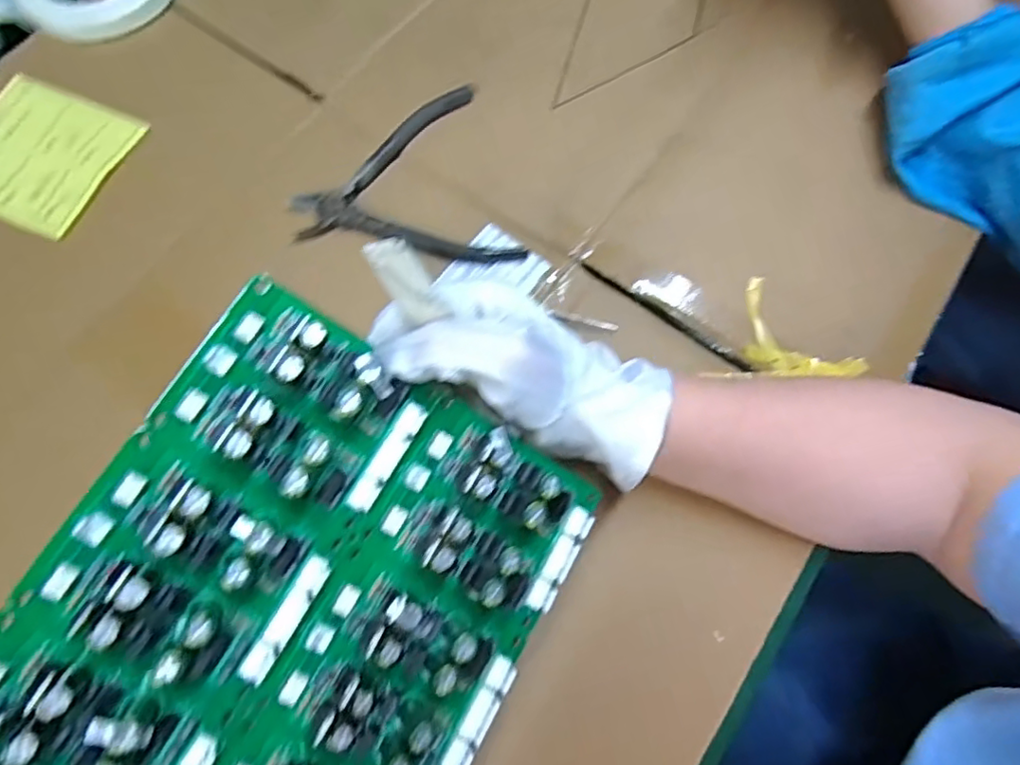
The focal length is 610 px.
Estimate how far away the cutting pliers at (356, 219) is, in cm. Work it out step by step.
Edges: (290, 205), (528, 255)
Real span across the view ≈ 15.8 cm
Apparent span = √((528 − 290)² + (255 − 205)²) = 243 px
Depth = focal length × real span / apparent span = 610 × 15.8 / 243 = 39.7 cm
